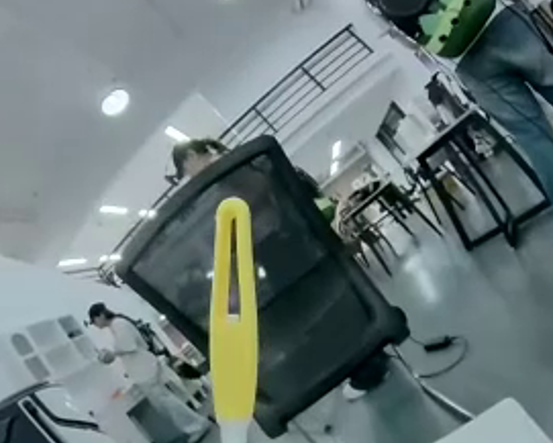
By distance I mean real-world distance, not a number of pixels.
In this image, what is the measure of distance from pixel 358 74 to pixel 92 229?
599.7cm

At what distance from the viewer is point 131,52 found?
15.828 feet

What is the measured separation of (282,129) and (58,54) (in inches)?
150.64

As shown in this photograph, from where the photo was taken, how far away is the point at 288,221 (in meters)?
0.74

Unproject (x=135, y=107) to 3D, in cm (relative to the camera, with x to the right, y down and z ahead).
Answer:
(-259.0, -226.4, 557.9)

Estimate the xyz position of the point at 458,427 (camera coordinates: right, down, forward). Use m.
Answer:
(0.565, 0.577, 0.725)

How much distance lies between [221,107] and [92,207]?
11.348 feet

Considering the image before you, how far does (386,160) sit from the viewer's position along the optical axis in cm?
610.6

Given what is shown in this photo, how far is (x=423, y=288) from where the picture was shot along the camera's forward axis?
6.471 feet

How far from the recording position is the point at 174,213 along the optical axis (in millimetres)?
641

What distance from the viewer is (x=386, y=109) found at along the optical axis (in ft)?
20.23

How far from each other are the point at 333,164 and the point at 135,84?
157.07 inches

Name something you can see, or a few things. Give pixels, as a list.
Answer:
- black mesh office chair [309,299]

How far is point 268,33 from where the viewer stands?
5.78 metres

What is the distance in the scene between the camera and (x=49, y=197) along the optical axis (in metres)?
5.42

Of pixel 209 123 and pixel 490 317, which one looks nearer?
pixel 490 317

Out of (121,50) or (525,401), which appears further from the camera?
(121,50)

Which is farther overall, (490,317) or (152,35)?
(152,35)
